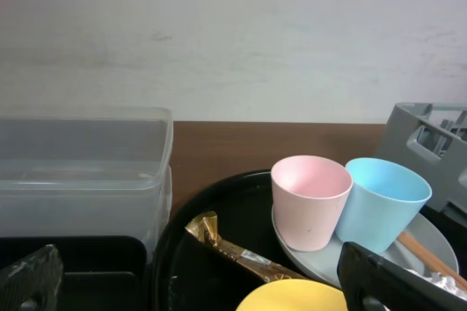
Of the wooden chopstick and the gold-brown wrapper, which do my fingertips lie closer to?
The closer one is the gold-brown wrapper.
Figure out the distance from the fingertips to the shallow black tray at (103,260). In millimetres, please.
My estimate: 220 mm.
